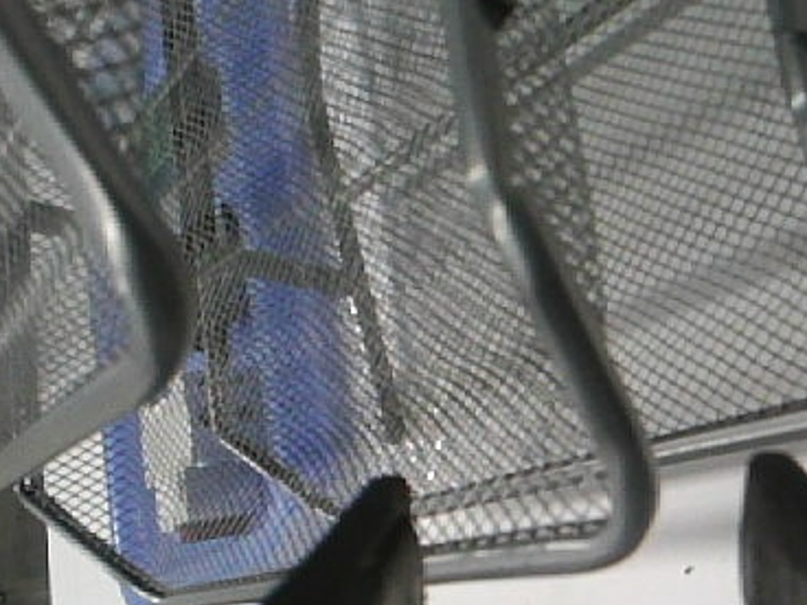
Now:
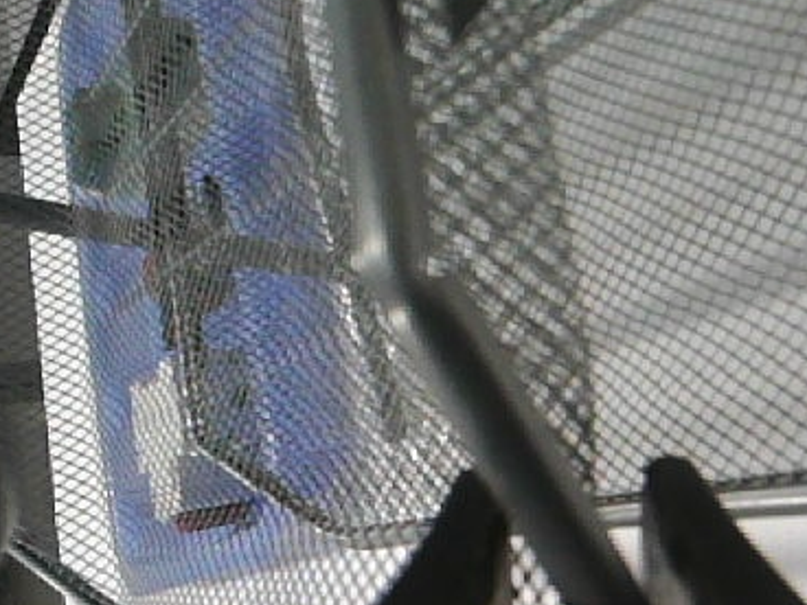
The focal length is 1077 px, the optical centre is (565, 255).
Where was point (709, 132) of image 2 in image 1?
[671, 157]
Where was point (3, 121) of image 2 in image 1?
hidden
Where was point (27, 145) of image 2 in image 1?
hidden
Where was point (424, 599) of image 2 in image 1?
on the gripper
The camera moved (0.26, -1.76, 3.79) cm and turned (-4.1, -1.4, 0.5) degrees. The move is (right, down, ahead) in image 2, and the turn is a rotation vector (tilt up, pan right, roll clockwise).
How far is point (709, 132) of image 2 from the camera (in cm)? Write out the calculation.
In image 1: (671, 157)
Lens distortion: small
Corrected for the turn = (671, 157) rotated by (4.1, 1.4, -0.5) degrees = (698, 77)
Disparity in y = 77 − 132 = -55 px
Pixels from centre = 77 − 255 = -178 px
Depth = (focal length × move down − pixels from centre × move ahead) / disparity = (1077 × (-1.76) − (-178) × 3.79) / (-55) = (-1895.52 − (-674.62)) / (-55) = -1220.9 / (-55) = 22.2 cm
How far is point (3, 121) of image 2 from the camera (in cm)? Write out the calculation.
In image 1: hidden, so can't triangulate
Estimated depth ≈ 28.8 cm
